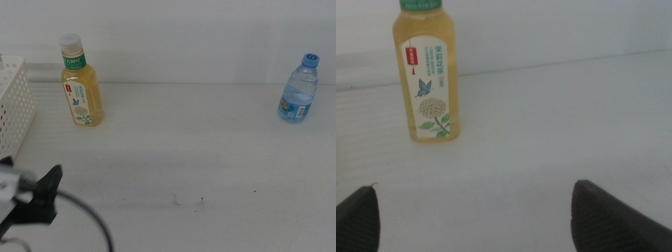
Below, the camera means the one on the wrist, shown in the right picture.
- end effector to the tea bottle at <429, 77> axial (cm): 20.8
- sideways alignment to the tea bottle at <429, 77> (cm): 3.7 to the left
